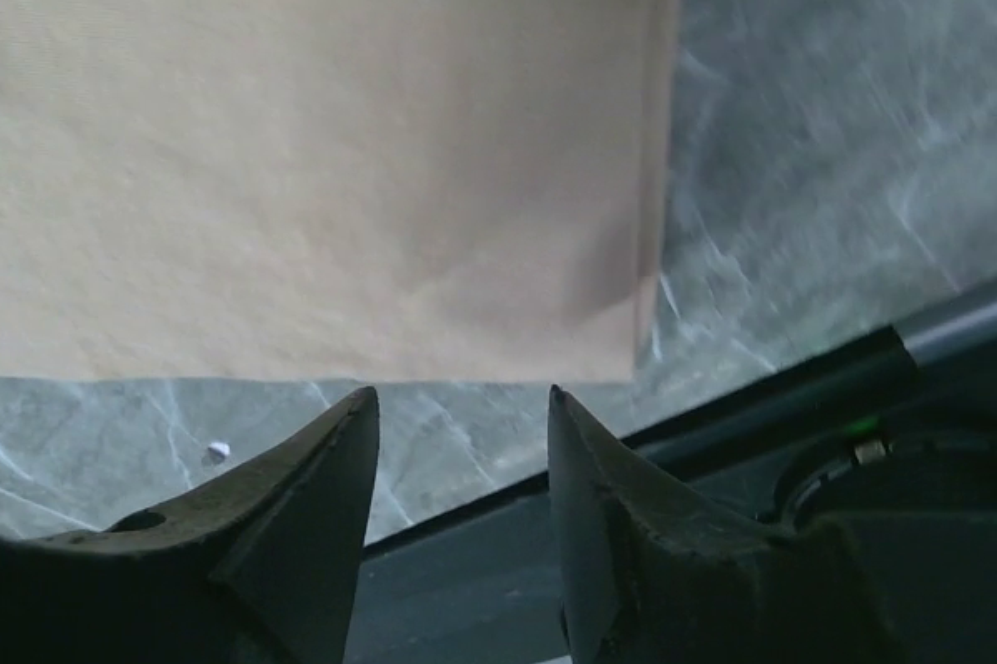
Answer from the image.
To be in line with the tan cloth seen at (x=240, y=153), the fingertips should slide 4.9 cm to the left.
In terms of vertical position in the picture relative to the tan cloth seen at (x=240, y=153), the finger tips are further down.
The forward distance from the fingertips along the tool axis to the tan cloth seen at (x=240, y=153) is 4.0 cm.
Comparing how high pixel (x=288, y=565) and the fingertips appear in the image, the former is lower.
